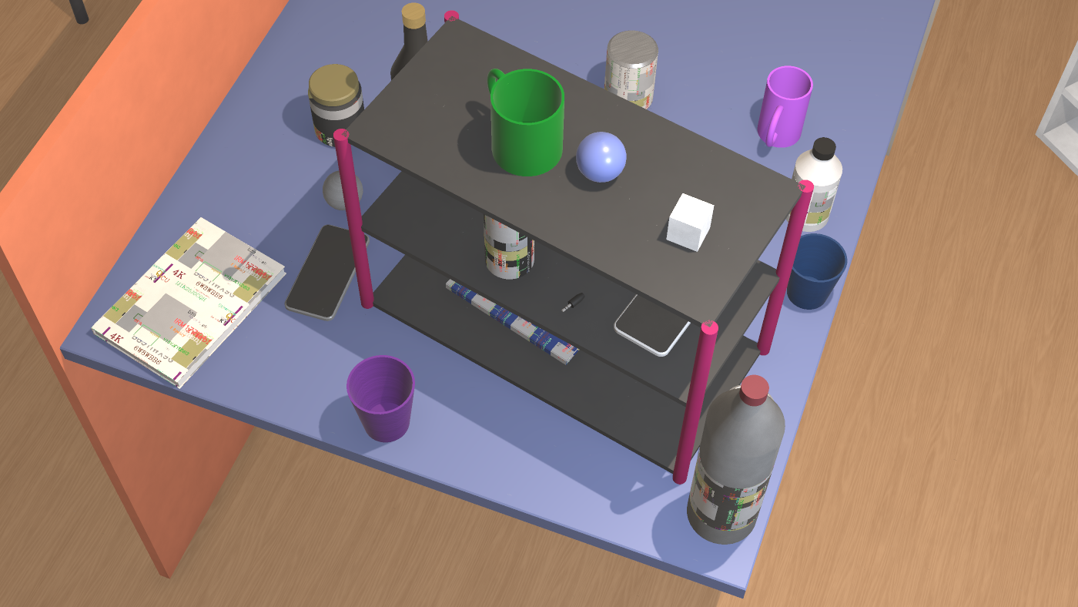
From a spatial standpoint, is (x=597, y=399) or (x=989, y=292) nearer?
(x=597, y=399)

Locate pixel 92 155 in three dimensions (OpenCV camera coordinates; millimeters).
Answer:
(-573, -189, 1880)

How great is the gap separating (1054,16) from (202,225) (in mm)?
2180

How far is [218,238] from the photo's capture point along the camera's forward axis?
2.03 metres

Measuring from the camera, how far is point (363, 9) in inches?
90.50

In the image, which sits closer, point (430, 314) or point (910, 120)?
point (430, 314)

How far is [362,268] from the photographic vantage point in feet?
6.27

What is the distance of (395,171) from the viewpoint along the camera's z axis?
6.961ft

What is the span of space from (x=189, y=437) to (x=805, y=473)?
43.77 inches

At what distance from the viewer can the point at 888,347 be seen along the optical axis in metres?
2.86

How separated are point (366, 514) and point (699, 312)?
124.5 cm

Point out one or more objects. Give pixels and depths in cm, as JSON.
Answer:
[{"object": "jar", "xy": [334, 100], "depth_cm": 205.8}, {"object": "mug", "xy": [526, 105], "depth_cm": 168.5}]

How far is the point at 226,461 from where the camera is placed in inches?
105.05

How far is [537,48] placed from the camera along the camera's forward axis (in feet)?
7.41

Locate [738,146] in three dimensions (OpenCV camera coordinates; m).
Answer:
(0.294, -0.231, 2.154)

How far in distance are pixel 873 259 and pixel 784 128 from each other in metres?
0.93

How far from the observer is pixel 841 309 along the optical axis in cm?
290.9

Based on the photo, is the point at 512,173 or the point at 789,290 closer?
the point at 512,173
